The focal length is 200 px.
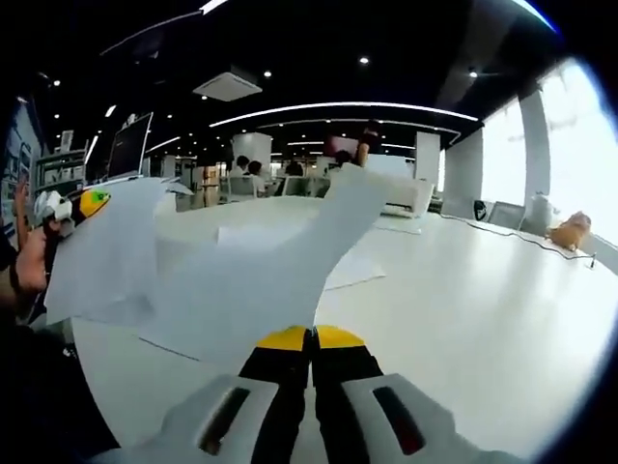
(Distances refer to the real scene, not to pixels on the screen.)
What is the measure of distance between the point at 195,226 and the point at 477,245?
70.3cm

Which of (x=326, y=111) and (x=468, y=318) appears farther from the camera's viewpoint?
(x=326, y=111)

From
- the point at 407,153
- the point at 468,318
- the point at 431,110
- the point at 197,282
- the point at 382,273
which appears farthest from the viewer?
the point at 407,153

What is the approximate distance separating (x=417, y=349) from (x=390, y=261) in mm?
180

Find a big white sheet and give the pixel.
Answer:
(261,280)

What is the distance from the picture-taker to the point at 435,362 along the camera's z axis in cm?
10.0

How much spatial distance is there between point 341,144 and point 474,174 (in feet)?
10.687

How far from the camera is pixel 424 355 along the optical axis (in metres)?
0.109

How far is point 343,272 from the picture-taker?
249 millimetres

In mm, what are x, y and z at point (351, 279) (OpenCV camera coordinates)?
(48, 52, 228)

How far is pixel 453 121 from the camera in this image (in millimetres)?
3393

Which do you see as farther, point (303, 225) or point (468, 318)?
point (303, 225)

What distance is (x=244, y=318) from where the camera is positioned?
15.0 centimetres

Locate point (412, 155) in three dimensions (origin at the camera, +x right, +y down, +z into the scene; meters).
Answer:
(2.980, -2.304, 5.023)

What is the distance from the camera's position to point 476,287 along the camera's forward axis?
0.194 metres

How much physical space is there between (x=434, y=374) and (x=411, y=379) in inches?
0.69

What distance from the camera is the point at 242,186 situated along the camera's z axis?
9.647 feet

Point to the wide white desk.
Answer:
[503,319]

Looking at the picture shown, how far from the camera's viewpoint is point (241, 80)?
93.45 inches
